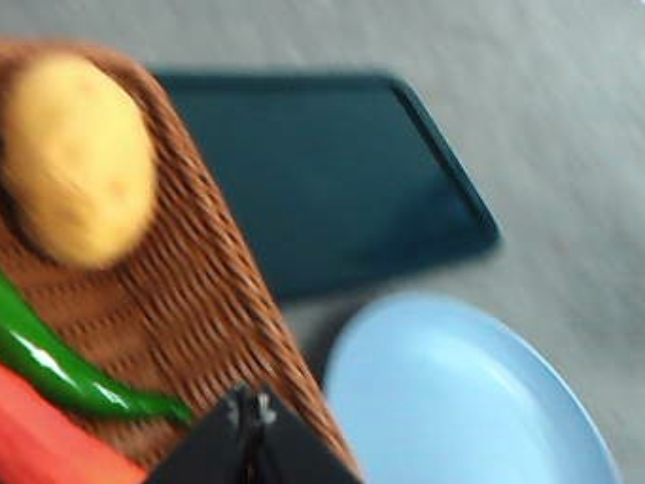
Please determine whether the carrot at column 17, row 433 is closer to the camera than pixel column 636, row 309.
yes
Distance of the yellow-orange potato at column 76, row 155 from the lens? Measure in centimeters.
34.4 centimeters
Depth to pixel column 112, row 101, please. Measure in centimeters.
36.4 centimeters
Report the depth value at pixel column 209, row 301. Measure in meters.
0.373 meters
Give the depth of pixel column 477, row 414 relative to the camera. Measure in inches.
19.4 inches
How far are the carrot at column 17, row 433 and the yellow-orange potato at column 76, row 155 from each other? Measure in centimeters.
11.4 centimeters
